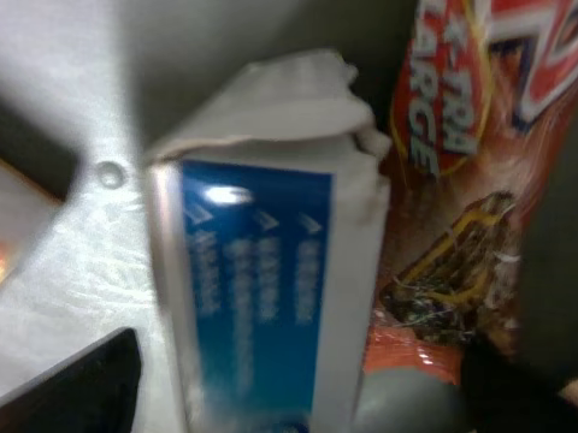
What translation, sideways and vertical only, points the jaws at the red pack at [500, 55] (mm)? Answer: The lateral and vertical move bringing the gripper in line with the red pack at [500, 55] is 32 mm right and 68 mm up.
